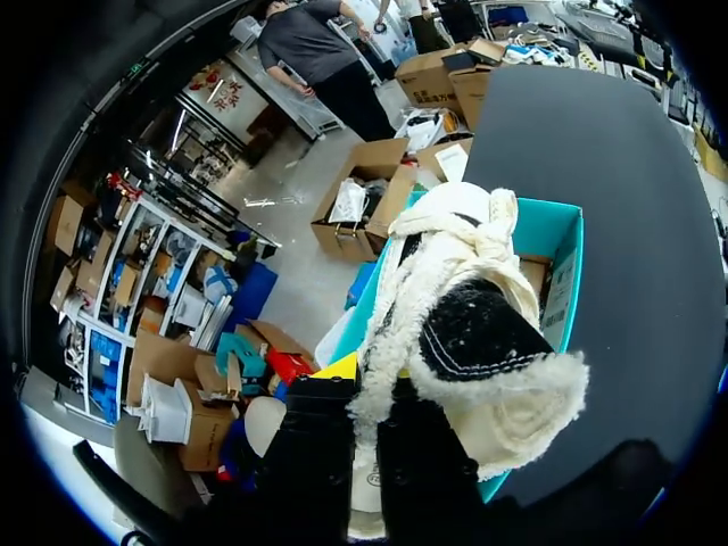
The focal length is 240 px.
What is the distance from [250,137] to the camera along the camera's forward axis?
2632 mm

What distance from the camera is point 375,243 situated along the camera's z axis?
117.5cm

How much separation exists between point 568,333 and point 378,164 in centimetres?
137.5

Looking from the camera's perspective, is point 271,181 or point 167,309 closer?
point 167,309

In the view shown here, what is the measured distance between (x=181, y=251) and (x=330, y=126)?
235.1 centimetres

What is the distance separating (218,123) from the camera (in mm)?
2113

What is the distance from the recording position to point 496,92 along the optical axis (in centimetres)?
50.3

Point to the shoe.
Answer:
[478, 330]

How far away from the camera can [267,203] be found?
8.981 feet

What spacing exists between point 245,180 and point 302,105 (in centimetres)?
143.1

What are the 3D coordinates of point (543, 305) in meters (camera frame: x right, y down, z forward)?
(0.223, 0.049, 0.241)

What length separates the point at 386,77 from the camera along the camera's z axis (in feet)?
9.54

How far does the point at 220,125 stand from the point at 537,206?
3220 mm

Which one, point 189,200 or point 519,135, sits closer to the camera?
point 519,135

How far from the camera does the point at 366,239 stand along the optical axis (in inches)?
46.75

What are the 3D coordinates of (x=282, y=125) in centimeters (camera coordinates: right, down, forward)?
(-118.0, -199.0, 282.7)

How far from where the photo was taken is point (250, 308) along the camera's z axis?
180.9 centimetres

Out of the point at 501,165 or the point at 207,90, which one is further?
the point at 207,90
